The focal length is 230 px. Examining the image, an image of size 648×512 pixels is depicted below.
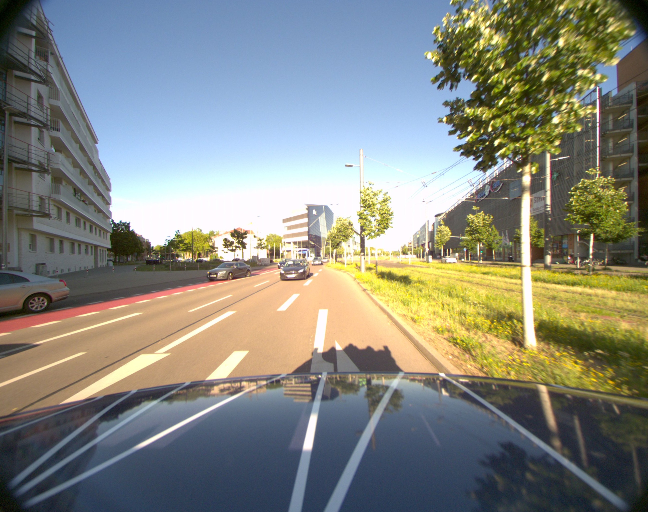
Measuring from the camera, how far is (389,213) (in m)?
13.8

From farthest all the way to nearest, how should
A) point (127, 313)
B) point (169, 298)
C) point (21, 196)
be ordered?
point (21, 196) > point (169, 298) > point (127, 313)

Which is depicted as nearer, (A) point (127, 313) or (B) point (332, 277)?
(A) point (127, 313)

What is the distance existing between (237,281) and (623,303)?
1948 centimetres

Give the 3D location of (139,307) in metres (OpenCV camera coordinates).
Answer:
(-7.09, 1.85, 8.69)

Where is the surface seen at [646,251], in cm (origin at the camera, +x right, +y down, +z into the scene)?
(4109, -88, 2907)

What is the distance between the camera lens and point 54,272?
70.0 feet

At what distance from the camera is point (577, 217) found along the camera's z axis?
1406cm

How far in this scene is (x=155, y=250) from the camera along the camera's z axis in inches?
2916

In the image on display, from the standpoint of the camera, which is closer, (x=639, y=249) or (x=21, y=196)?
(x=21, y=196)

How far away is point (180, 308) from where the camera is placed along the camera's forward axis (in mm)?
8225

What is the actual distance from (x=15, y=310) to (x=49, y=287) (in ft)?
3.37

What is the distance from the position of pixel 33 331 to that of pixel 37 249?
2026cm

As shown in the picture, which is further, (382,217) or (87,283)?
(87,283)

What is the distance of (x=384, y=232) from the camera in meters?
13.9

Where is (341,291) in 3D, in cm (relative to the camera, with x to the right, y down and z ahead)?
(76, 157, 1077)

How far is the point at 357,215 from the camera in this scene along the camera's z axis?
1496 centimetres

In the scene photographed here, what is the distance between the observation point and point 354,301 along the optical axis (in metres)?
8.38

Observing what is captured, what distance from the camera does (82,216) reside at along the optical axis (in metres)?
27.6

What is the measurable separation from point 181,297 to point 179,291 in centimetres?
267

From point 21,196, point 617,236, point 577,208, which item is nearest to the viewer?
point 577,208

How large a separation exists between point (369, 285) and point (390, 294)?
1.81 meters

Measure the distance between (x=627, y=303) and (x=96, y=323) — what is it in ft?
55.8
